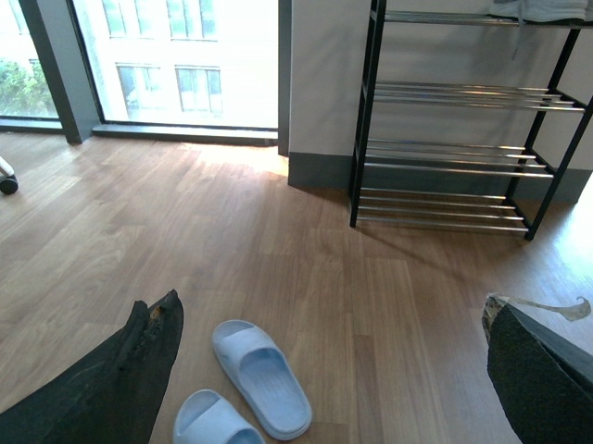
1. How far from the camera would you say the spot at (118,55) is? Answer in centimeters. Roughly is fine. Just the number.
168
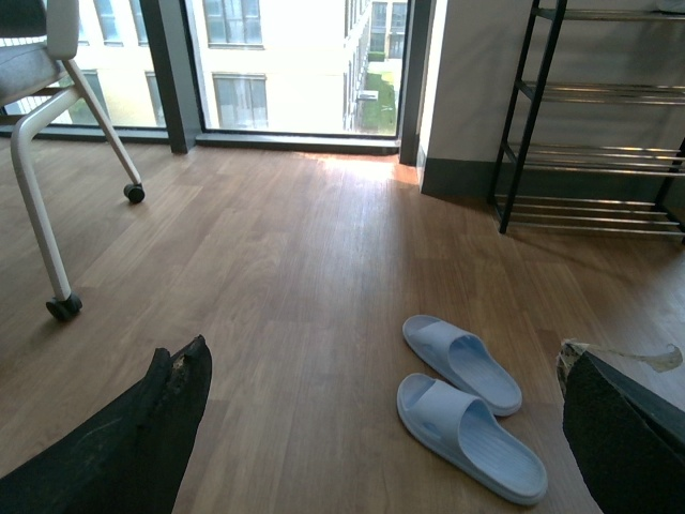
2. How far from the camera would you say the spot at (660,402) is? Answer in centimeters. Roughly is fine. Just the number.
8
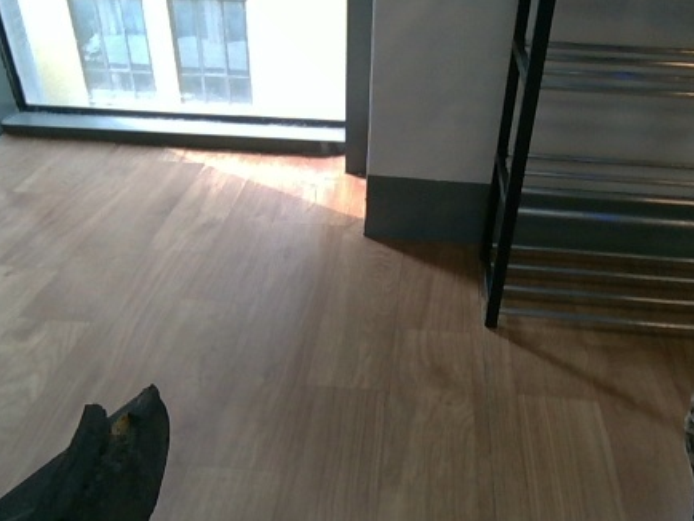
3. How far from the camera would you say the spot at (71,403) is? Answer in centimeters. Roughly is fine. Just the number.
78
